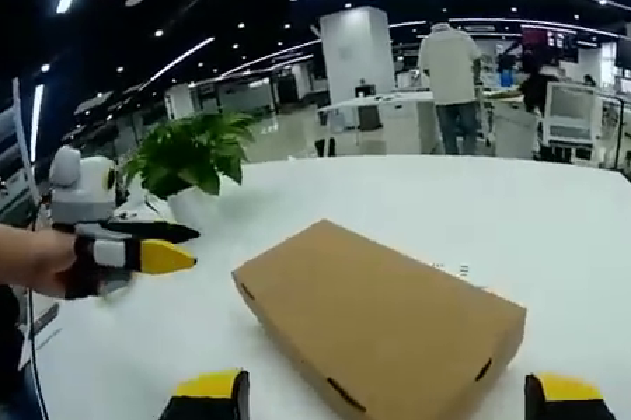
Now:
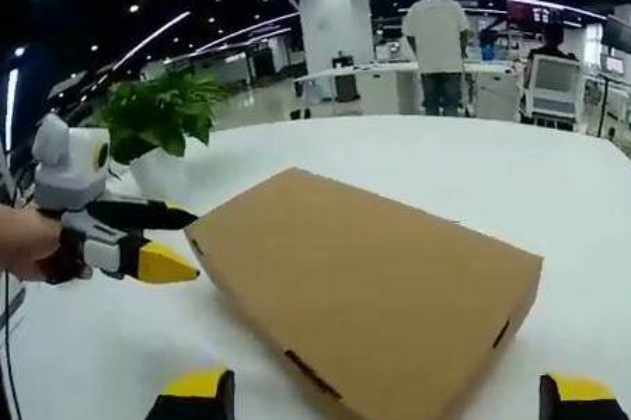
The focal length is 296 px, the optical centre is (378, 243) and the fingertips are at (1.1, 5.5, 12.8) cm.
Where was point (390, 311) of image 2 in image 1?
[400, 349]
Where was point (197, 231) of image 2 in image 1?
[244, 275]
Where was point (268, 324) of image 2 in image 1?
[309, 355]
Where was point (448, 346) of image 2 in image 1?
[441, 375]
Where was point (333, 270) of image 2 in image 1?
[357, 316]
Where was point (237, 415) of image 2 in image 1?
[252, 415]
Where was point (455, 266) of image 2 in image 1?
[451, 315]
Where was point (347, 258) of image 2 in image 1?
[368, 307]
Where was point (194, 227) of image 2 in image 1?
[241, 270]
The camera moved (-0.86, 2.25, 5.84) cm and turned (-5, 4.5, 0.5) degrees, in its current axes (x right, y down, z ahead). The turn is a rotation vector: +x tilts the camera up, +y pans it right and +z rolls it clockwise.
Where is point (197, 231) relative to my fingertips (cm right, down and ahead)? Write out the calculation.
Match in image 1: (244, 275)
Lens distortion: too large to triangulate
Estimated depth ≈ 24.8 cm
Right of the camera ≈ -17.7 cm
Down from the camera ≈ -1.1 cm
From the fingertips = (right, down, depth) − fingertips = (-17.7, -1.1, 24.8) − (1.1, 5.5, 12.8) = (-18.8, -6.6, 12.0) cm
Is that point where the fingertips would close? no
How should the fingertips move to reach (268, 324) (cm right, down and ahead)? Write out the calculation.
Match in image 1: (309, 355)
Lens distortion: too large to triangulate
Estimated depth ≈ 15.6 cm
Right of the camera ≈ -6.3 cm
Down from the camera ≈ 4.6 cm
From the fingertips = (right, down, depth) − fingertips = (-6.3, 4.6, 15.6) − (1.1, 5.5, 12.8) = (-7.4, -0.9, 2.8) cm
Is that point where the fingertips would close? no
